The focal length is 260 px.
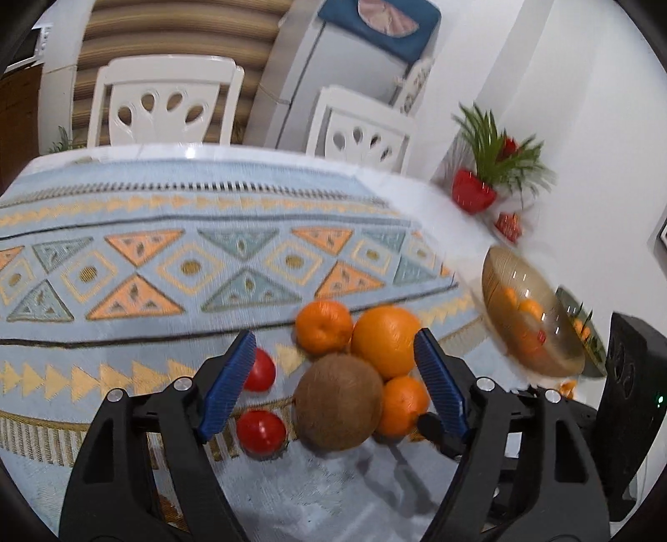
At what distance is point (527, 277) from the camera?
0.407 meters

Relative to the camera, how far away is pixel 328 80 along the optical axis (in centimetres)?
87.7

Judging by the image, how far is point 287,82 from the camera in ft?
2.728

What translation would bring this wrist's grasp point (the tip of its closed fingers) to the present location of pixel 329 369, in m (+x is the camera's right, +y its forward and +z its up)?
(-0.002, 0.008, -0.023)

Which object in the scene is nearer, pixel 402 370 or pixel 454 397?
pixel 454 397

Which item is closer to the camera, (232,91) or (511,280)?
(511,280)

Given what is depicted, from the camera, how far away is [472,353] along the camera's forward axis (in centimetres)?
25.2

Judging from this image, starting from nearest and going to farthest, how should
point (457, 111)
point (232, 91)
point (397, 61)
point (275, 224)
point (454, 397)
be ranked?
point (454, 397) < point (275, 224) < point (232, 91) < point (457, 111) < point (397, 61)

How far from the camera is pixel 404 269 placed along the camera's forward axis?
31.1cm

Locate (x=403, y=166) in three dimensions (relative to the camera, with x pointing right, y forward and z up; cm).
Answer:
(22.7, 76.9, 32.6)

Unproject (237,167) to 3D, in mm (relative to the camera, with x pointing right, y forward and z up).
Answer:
(-149, 360, 155)

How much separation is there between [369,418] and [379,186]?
499 millimetres

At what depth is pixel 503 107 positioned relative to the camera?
0.627 metres

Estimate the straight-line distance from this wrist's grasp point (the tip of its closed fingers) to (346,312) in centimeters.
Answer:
5.6

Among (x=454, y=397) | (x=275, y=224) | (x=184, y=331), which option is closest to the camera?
(x=454, y=397)

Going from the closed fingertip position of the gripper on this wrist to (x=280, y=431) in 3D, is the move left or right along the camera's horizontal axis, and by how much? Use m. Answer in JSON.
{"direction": "left", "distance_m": 0.029}

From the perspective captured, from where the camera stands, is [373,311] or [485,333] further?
[485,333]

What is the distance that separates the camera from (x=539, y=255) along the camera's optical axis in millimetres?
633

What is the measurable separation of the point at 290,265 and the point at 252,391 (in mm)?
130

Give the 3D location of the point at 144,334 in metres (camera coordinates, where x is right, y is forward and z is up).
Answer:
(-0.132, 0.140, -0.047)

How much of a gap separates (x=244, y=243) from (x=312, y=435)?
0.181 m

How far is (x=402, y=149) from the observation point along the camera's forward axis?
2.429 feet

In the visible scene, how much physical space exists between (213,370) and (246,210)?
22.3 cm

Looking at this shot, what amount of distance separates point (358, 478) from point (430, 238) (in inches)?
14.63

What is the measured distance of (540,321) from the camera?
1.104 feet

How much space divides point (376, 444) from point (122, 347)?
0.190 metres

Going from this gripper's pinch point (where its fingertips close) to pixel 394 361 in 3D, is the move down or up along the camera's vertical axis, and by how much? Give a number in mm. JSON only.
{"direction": "down", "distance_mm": 29}
